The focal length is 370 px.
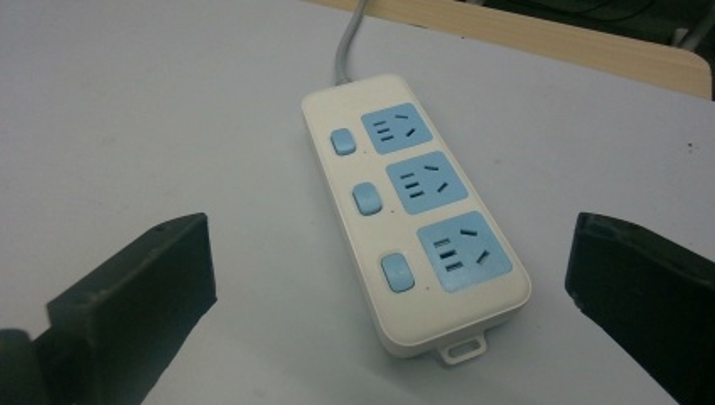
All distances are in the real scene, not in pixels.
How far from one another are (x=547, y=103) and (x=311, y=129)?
0.173m

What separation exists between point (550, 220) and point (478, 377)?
0.100 m

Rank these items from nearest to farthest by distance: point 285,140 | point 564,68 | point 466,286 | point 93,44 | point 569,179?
1. point 466,286
2. point 569,179
3. point 285,140
4. point 564,68
5. point 93,44

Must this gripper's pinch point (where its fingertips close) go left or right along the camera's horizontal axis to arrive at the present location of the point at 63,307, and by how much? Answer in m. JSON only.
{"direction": "left", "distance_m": 0.055}

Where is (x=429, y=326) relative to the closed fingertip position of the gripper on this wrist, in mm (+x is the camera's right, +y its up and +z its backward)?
(21, -46, -41)

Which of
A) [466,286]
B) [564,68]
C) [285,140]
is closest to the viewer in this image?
[466,286]

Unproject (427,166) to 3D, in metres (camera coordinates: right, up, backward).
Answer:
(0.038, 0.019, -0.200)

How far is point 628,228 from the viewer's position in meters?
0.078

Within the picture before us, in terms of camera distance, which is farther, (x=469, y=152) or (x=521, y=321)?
(x=469, y=152)

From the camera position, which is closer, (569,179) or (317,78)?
(569,179)

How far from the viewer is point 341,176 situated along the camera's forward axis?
0.200 meters

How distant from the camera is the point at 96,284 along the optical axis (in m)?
0.062

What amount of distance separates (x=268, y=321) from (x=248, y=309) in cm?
1.3

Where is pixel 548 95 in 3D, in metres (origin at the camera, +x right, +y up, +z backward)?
(0.142, 0.079, -0.270)

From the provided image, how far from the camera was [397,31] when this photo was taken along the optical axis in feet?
1.069

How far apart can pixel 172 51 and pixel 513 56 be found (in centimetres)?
29.5

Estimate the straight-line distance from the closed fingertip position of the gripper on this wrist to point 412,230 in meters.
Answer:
0.069

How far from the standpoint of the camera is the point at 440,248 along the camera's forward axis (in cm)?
17.2

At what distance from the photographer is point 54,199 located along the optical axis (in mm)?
237

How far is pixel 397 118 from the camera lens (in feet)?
0.728

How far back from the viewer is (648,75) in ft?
0.912

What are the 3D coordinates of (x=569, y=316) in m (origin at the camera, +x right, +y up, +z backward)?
(0.105, -0.057, -0.180)

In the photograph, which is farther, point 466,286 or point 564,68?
point 564,68

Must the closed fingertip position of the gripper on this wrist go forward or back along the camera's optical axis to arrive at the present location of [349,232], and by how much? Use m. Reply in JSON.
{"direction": "forward", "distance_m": 0.068}

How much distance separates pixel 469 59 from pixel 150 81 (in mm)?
264

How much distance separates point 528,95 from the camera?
0.271 metres

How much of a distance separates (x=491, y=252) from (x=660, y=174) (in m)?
0.143
